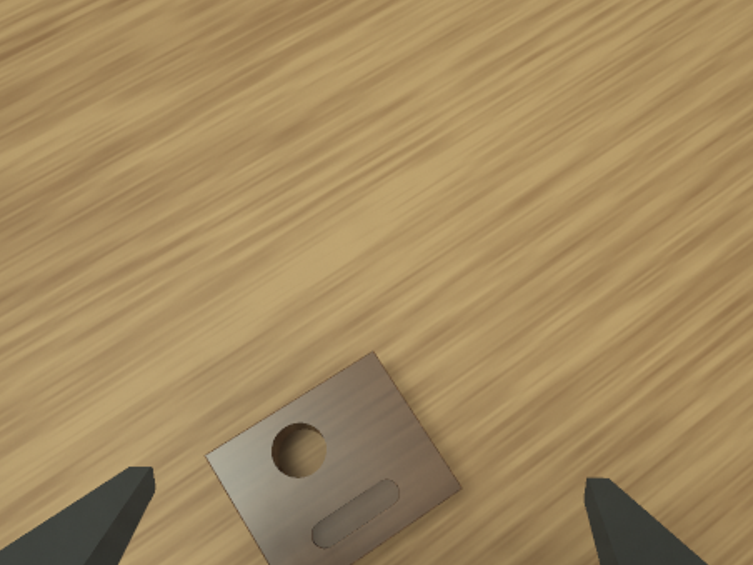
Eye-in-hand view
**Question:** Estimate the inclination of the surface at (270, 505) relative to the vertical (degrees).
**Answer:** 90

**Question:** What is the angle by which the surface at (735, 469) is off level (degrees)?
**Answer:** 0

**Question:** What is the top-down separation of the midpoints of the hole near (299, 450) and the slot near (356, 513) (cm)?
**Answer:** 3

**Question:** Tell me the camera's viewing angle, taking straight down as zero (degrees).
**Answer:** 17

